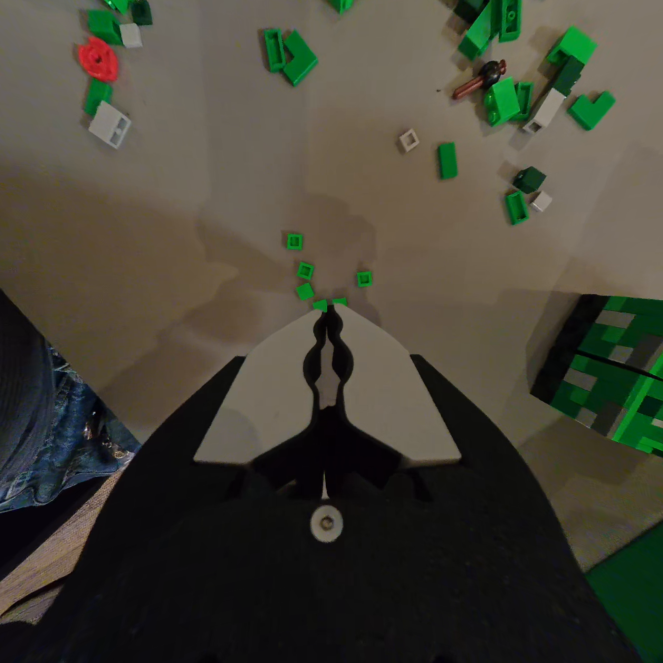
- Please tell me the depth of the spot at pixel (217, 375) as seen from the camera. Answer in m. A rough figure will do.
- 0.09 meters
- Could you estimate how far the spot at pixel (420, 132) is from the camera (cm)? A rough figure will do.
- 15 centimeters
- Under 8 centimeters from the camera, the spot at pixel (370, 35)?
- nope
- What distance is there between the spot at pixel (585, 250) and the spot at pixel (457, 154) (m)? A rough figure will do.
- 0.09 meters
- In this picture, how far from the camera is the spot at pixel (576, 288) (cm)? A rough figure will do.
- 16 centimeters
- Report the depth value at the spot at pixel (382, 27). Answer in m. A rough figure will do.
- 0.14 meters
